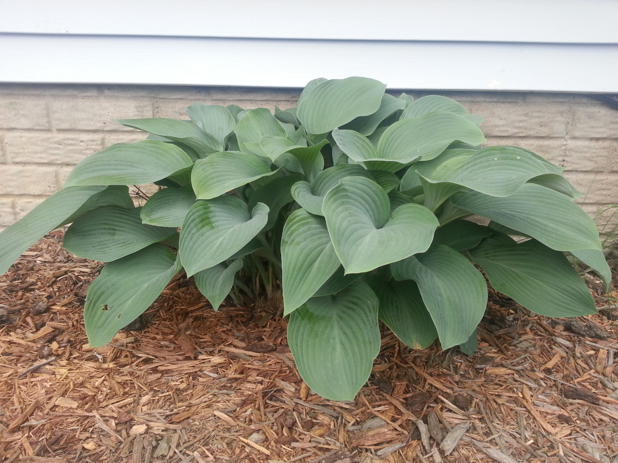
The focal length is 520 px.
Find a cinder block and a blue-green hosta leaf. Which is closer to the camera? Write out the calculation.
Cinder block: at (98, 112), depth ≈ 184.8 cm
Blue-green hosta leaf: at (485, 170), depth ≈ 112.6 cm
Compare the depths: 112.6 < 184.8
Answer: blue-green hosta leaf
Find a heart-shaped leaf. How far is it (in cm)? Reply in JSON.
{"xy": [537, 215], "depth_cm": 120.2}
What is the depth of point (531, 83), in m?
1.796
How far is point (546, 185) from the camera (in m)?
1.235
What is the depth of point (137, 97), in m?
1.835
